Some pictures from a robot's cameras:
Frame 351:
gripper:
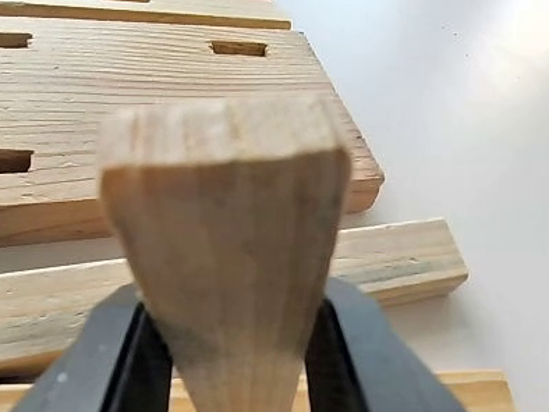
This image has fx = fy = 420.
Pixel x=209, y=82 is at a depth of 0.230 meters.
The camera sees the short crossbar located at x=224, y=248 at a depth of 0.059 meters.
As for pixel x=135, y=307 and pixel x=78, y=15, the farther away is pixel x=78, y=15.
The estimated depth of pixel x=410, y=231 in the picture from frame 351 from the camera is 0.203 meters.
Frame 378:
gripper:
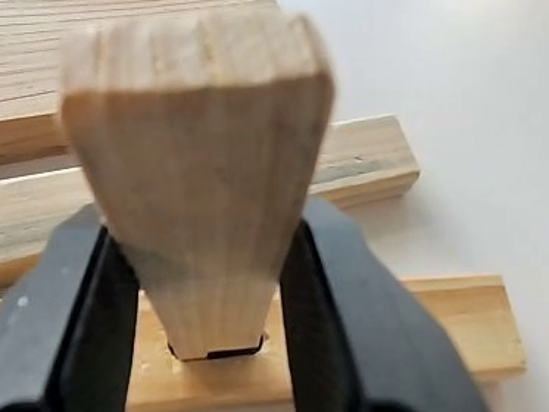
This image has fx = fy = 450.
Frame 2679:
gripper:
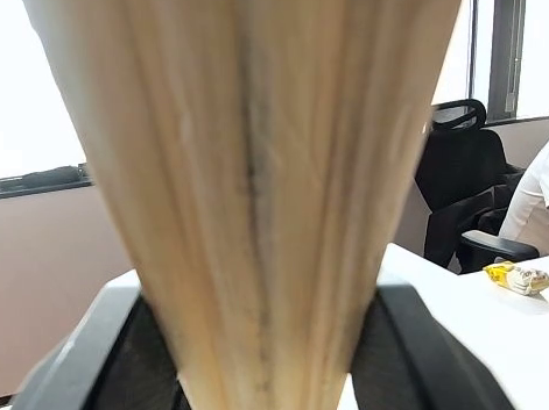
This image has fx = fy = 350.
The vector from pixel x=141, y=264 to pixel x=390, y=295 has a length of 0.050 meters.
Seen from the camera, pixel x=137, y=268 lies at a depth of 0.066 meters.
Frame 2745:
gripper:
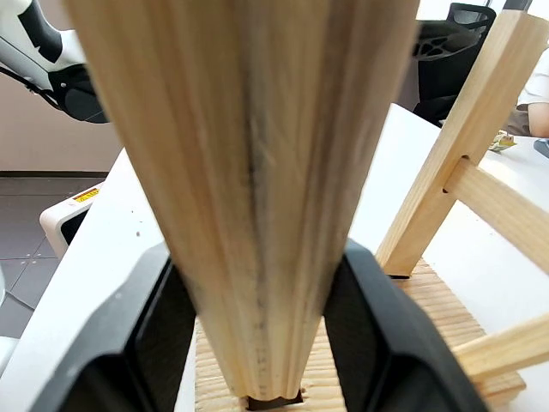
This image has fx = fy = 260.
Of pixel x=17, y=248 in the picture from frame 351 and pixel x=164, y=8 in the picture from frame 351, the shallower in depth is pixel x=17, y=248 in the picture from frame 351.
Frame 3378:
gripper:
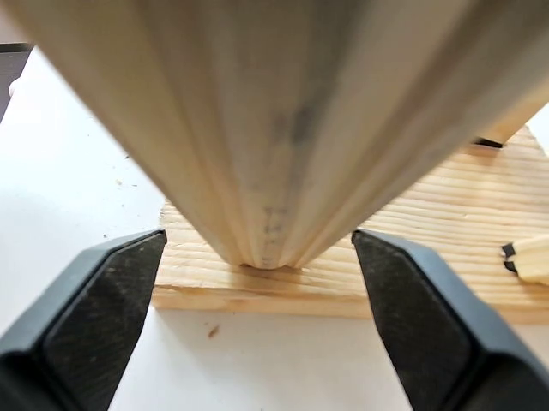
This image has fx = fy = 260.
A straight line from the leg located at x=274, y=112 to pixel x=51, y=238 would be 0.153 meters long.
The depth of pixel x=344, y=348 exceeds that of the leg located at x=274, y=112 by 0.085 meters.
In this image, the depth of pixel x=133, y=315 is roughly 0.075 meters.
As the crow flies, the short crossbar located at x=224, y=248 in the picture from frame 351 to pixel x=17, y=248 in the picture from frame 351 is 0.151 meters.
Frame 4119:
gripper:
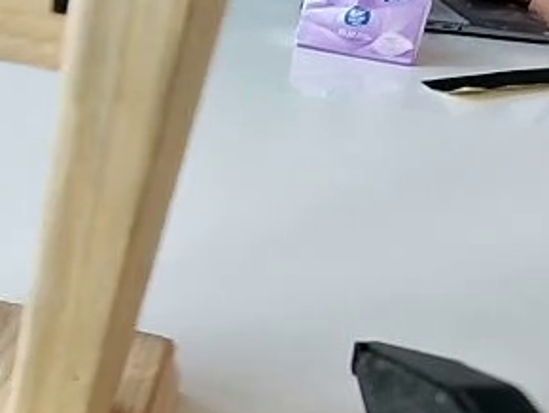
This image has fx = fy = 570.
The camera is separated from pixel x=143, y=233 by 0.109 meters.
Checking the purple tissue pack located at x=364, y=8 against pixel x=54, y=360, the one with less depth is pixel x=54, y=360.
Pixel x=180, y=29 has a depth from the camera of 0.095 meters.
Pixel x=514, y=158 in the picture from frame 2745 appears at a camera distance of 0.612 meters.
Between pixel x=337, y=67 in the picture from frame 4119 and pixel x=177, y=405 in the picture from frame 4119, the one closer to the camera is pixel x=177, y=405 in the picture from frame 4119.
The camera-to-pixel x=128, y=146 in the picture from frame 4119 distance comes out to 0.100 meters.
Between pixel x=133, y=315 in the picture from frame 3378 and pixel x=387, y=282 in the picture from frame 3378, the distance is 0.074 meters.
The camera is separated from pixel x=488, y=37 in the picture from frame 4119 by 0.812 meters.
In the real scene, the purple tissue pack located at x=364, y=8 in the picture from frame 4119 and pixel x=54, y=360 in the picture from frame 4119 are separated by 0.569 meters, point to point.
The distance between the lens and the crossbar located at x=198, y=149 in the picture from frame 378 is 0.055 meters.
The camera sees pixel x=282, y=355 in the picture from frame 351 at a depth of 0.080 meters.
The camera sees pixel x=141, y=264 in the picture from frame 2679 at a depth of 0.065 meters.
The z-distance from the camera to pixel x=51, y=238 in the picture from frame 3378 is 0.137 meters.
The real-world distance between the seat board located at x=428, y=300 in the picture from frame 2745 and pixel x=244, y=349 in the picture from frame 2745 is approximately 0.213 meters.
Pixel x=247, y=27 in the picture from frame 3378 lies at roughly 0.032 meters from the camera.
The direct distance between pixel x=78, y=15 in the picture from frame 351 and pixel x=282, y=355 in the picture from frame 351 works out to 0.247 meters.
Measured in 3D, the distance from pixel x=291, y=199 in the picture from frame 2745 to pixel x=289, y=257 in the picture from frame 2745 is 0.016 meters.
